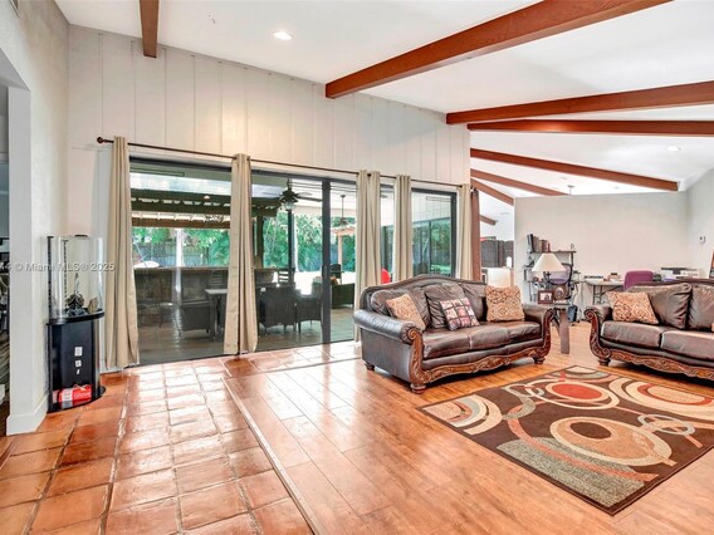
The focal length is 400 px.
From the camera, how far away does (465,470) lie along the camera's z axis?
234 cm

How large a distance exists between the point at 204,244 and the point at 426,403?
3209 millimetres

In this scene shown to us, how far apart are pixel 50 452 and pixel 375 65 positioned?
185 inches

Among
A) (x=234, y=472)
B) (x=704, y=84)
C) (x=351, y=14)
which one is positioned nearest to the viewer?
(x=234, y=472)

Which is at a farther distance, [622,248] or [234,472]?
[622,248]

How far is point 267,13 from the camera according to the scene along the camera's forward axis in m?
3.67

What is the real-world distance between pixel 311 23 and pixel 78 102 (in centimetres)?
250

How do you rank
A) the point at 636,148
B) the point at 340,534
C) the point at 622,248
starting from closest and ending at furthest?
the point at 340,534 < the point at 636,148 < the point at 622,248

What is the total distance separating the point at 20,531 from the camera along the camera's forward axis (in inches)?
72.6

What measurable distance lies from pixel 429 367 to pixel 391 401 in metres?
0.52

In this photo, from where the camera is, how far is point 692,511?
196cm

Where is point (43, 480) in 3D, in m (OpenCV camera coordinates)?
(-1.79, 1.22, 2.26)

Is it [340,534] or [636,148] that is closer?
[340,534]

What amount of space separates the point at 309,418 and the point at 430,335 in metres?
1.44

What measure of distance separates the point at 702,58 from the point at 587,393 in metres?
3.43

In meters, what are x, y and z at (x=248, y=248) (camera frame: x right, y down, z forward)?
(-1.32, -0.23, 4.78)

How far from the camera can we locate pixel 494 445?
8.61 feet

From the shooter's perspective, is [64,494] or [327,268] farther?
[327,268]

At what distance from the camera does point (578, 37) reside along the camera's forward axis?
3705 millimetres

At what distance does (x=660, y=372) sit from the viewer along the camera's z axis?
13.9 feet

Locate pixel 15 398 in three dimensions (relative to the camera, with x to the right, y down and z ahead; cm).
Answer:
(-246, 95, 285)

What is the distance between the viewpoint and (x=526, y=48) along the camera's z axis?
4.01 metres

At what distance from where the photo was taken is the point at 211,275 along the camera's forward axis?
4919 millimetres
